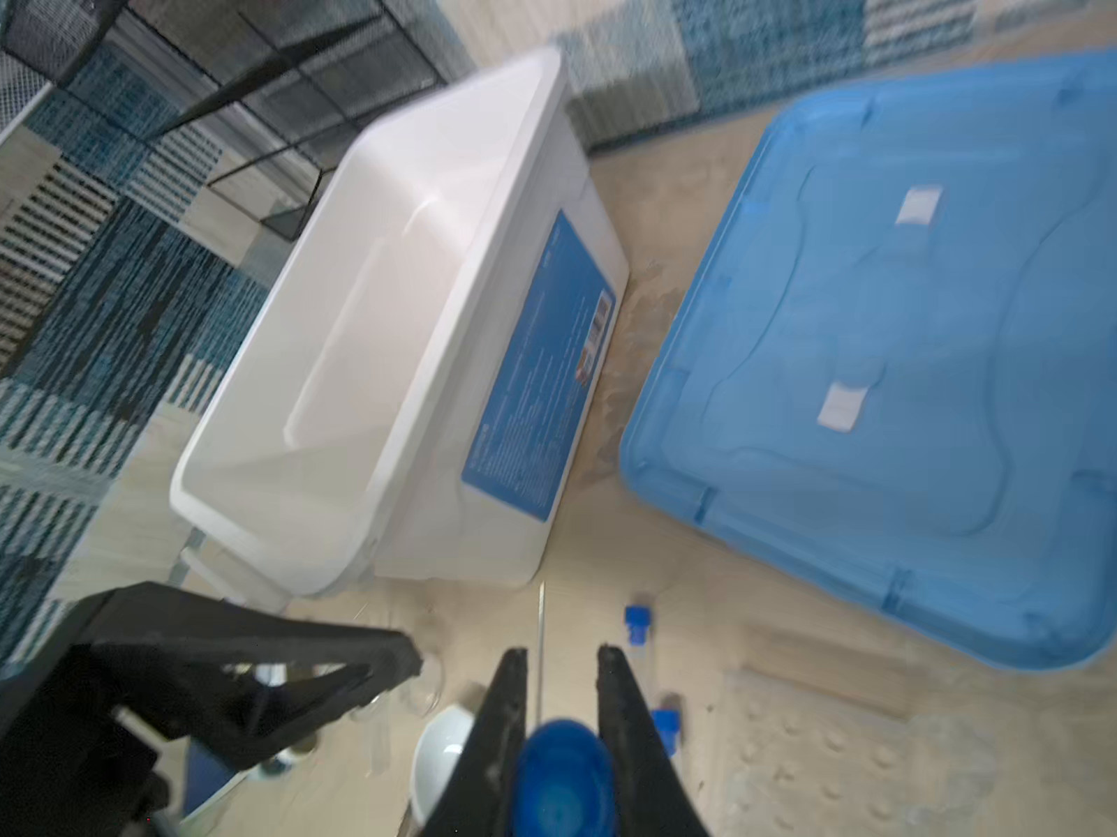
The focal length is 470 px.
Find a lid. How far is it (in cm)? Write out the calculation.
Location: (912, 405)
Edge pixels: (850, 600), (1015, 63)
Span in the image = √((1015 - 850)² + (600 - 63)²) = 562 px
True span ≈ 33.5 cm
Distance = focal length × true span / span in the image = 470 × 33.5 / 562 = 28.0 cm
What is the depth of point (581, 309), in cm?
34.8
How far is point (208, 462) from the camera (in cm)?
34.1
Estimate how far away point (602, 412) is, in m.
0.380
